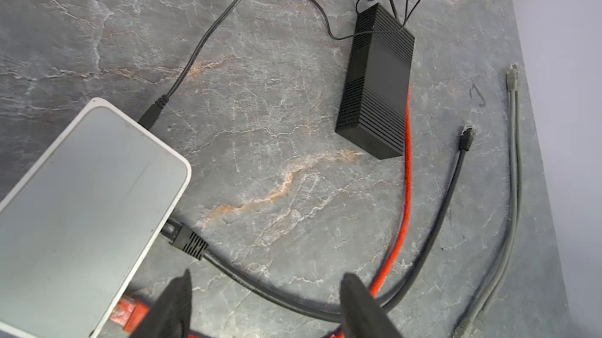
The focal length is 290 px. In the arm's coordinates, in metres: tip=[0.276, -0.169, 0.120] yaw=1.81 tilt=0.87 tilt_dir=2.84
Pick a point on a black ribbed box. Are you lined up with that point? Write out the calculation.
Black ribbed box: pixel (375, 88)
Going straight down, the gripper lands at: (165, 252)
Error right in the image ≈ 0.182 m
Error up in the image ≈ 0.130 m
Image right, in the arm's axes = (cos(yaw), sin(yaw)) = (cos(1.81), sin(1.81)) = (-0.237, 0.972)
Image up, in the arm's axes = (-sin(yaw), cos(yaw)) = (-0.972, -0.237)
Move = error right × image right + error up × image up = 0.182 × (-0.237, 0.972) + 0.130 × (-0.972, -0.237) = (-0.169, 0.146) m
Goal = tip + move = (0.276, -0.169) + (-0.169, 0.146) = (0.107, -0.023) m
Distance to move = √((-0.169)² + 0.146²) = 0.223 m
Lined up (within 0.02 m)? 0.223 ≥ 0.02, so no
